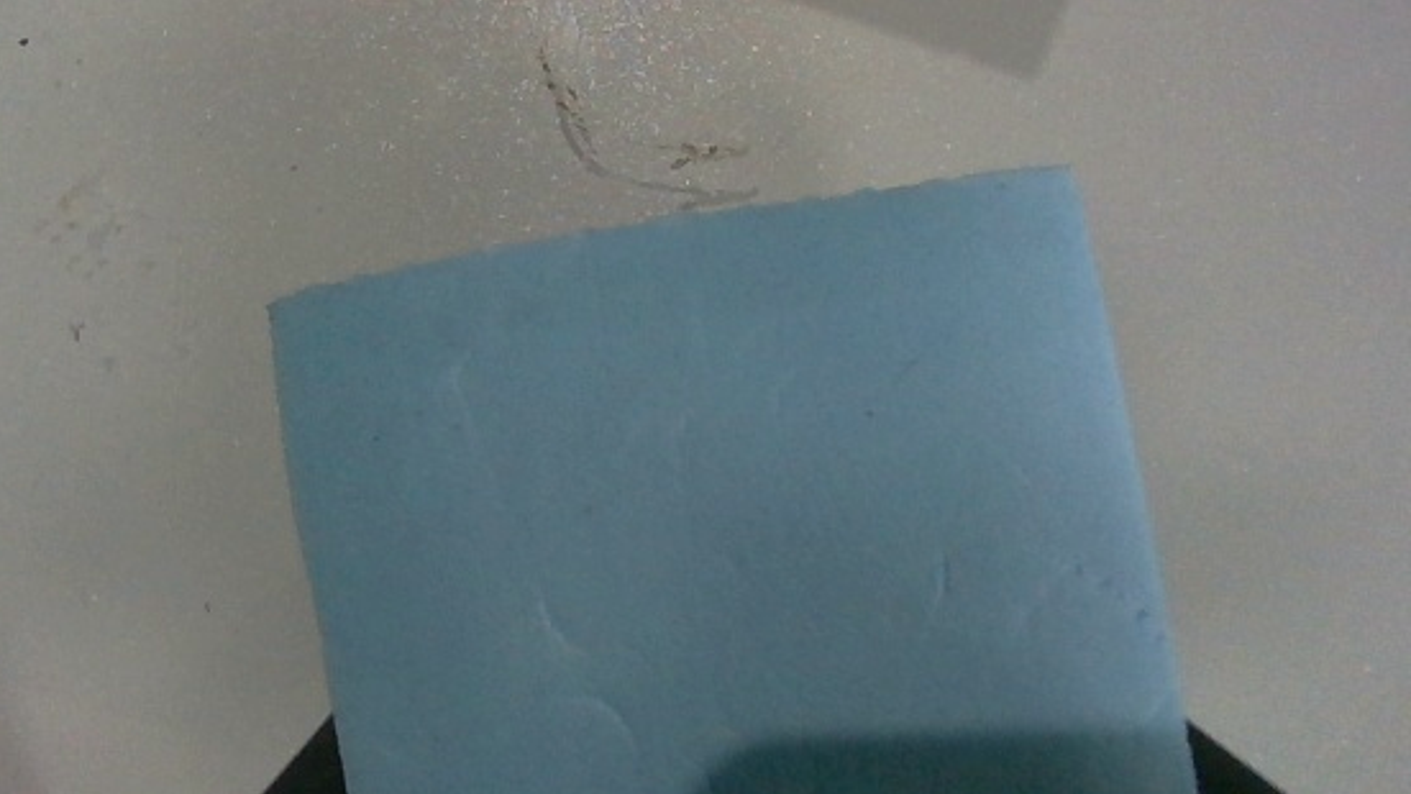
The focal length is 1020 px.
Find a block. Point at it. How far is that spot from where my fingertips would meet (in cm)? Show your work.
Where the fingertips would meet: at (673, 607), depth ≈ 10.0 cm
Block: at (725, 531), depth ≈ 6.5 cm
Ahead = object depth − fingertip depth = 6.5 − 10.0 = -3.5 cm
Right of the fingertips ≈ 0.1 cm
Down from the fingertips ≈ -1.3 cm
Distance = √(ahead² + right² + down²) = √((-3.5)² + 0.1² + (-1.3)²) = 3.7 cm
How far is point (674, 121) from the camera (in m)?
0.148
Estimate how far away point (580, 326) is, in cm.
6.7
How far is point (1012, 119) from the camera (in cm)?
14.2
